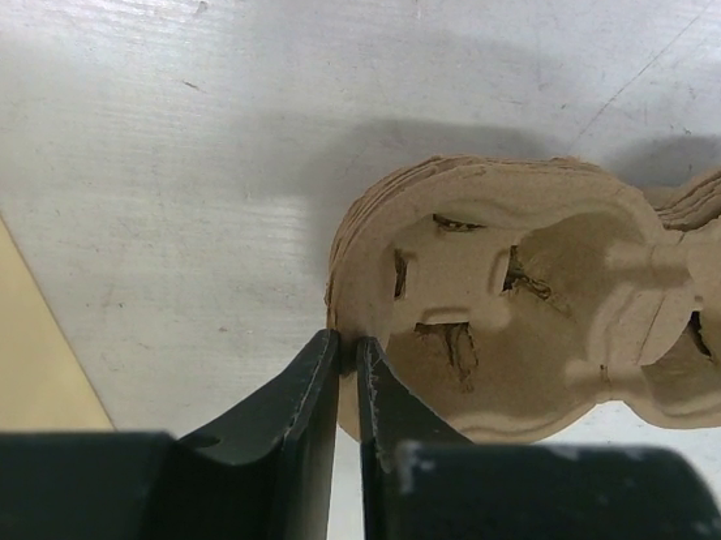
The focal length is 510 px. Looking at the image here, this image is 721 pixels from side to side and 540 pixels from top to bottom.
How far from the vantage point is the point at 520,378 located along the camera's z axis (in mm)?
185

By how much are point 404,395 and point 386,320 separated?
0.242ft

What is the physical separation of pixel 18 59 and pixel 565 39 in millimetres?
185

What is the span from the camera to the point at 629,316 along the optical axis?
0.553 ft

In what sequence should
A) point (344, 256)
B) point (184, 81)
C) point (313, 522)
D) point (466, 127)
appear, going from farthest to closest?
1. point (466, 127)
2. point (184, 81)
3. point (344, 256)
4. point (313, 522)

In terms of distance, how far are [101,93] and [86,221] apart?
48 millimetres

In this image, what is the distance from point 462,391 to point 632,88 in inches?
5.28

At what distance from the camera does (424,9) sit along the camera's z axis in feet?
0.573

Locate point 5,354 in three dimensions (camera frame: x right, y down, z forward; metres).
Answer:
(-0.125, 0.030, 0.179)

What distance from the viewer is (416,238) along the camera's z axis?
0.573ft

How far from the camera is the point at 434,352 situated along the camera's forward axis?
0.627ft

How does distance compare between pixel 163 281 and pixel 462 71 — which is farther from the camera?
pixel 163 281

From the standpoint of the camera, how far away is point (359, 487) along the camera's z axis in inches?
11.16

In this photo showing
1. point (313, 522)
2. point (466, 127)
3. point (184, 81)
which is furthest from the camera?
point (466, 127)

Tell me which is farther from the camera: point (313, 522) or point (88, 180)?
point (88, 180)

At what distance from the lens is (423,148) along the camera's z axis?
197mm

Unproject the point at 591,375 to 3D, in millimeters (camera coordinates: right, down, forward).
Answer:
(83, 38, 182)

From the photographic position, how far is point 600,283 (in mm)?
169

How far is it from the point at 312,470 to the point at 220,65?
136 millimetres

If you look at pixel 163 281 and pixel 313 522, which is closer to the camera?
pixel 313 522

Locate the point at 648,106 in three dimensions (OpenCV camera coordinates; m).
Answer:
(0.114, -0.065, 0.202)

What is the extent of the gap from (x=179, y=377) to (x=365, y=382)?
6.07 inches

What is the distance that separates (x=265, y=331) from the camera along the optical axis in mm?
226
